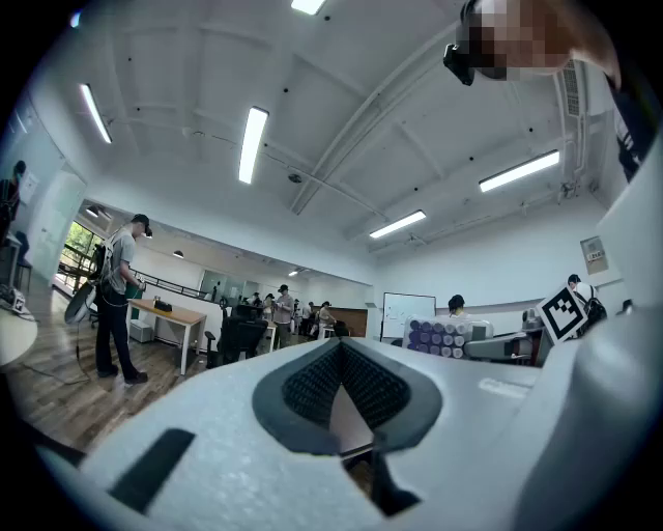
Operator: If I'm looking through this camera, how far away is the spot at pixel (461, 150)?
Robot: 164 centimeters
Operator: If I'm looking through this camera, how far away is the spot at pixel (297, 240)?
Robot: 361 centimeters
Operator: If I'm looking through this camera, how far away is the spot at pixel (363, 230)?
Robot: 390 centimeters
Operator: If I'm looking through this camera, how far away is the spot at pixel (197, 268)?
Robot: 513 centimeters
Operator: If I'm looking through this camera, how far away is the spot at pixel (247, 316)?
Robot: 142 centimeters
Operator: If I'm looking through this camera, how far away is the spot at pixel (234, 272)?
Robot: 509 centimeters
